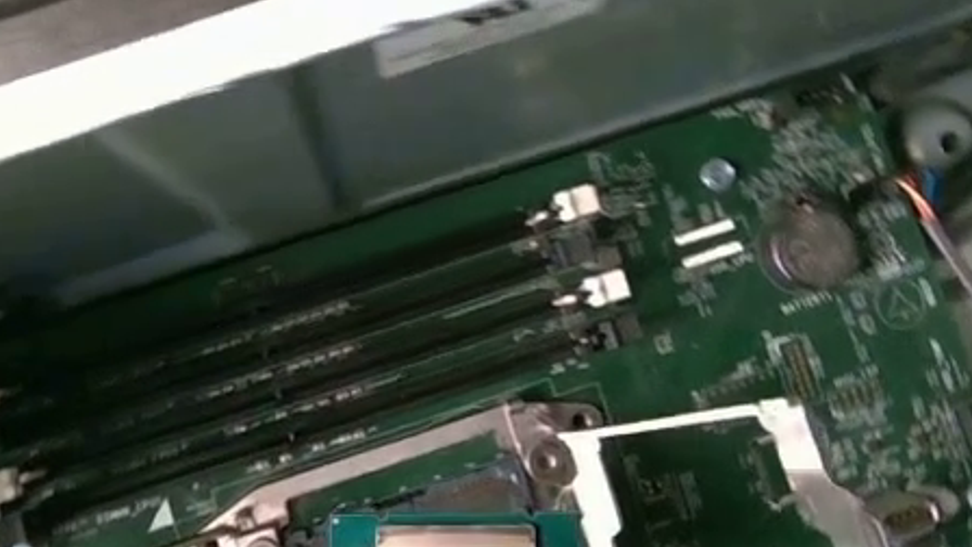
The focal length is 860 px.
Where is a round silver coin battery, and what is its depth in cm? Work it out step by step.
Position in the image: (814, 246)
Opposite edges: (760, 240), (860, 240)
Span in the image = 860 - 760 = 100 px
Actual span ~ 2.4 cm
Distance from the camera = focal length * actual span / span in the image = 860 * 2.4 / 100 = 20.6 cm
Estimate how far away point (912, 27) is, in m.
0.207
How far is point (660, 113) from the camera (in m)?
0.209
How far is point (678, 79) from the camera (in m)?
0.181
